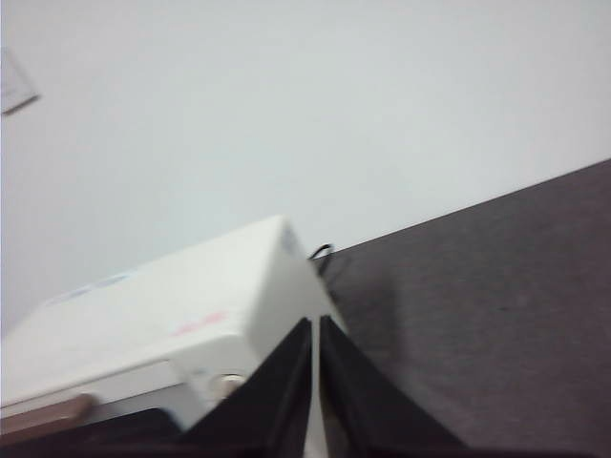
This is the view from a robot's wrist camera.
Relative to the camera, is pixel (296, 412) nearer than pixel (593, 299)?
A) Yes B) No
A
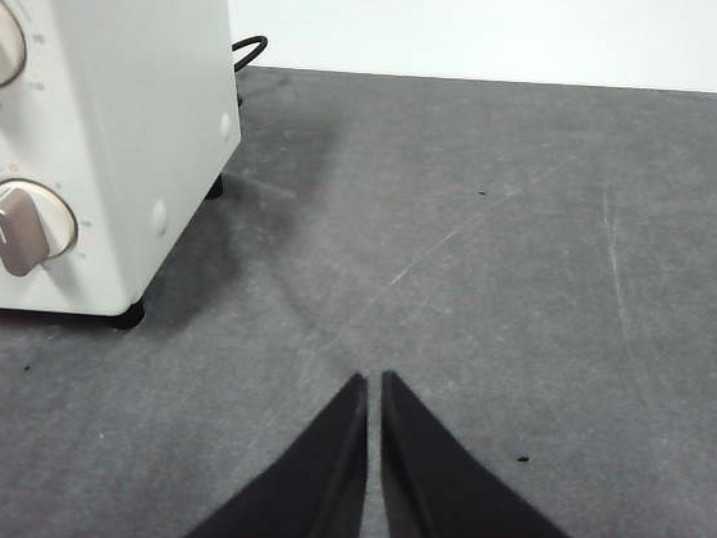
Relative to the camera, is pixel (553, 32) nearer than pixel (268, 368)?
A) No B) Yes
A
